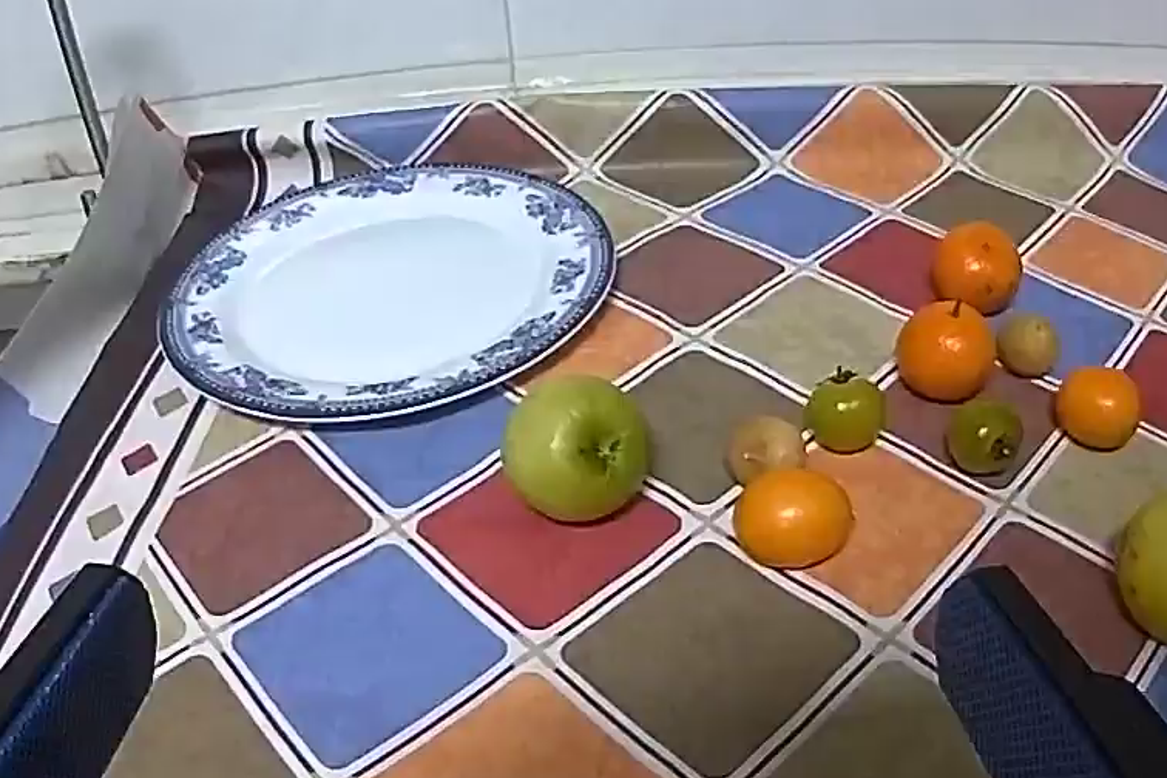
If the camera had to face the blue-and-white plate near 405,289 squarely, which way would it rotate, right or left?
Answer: left
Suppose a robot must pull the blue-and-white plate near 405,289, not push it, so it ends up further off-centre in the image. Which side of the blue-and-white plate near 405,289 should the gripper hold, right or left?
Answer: left
